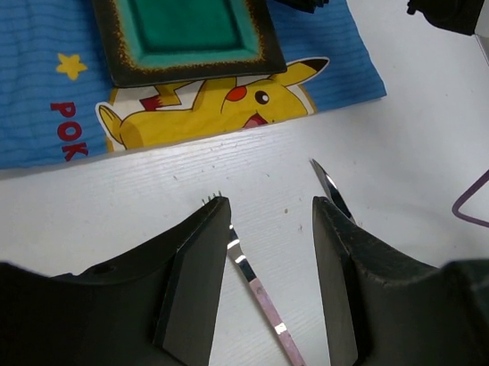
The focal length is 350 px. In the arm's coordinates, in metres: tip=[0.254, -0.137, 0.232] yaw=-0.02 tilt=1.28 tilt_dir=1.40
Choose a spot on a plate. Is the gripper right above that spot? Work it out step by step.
Plate: pixel (179, 17)
Going straight down, the gripper lands at: (175, 252)
Offset right in the picture ≈ -0.025 m
Offset up in the picture ≈ 0.263 m
Picture right, in the arm's axes = (cos(yaw), sin(yaw)) = (cos(-0.02), sin(-0.02)) = (1.000, -0.020)
Picture up, in the arm's axes = (-sin(yaw), cos(yaw)) = (0.020, 1.000)
Move = offset right * picture right + offset up * picture up = -0.025 * (1.000, -0.020) + 0.263 * (0.020, 1.000) = (-0.020, 0.264) m
Goal = tip + move = (0.254, -0.137) + (-0.020, 0.264) = (0.234, 0.127) m
Distance to move = sqrt((-0.020)^2 + 0.264^2) = 0.265 m
Lined up (within 0.02 m)? 0.265 >= 0.02, so no
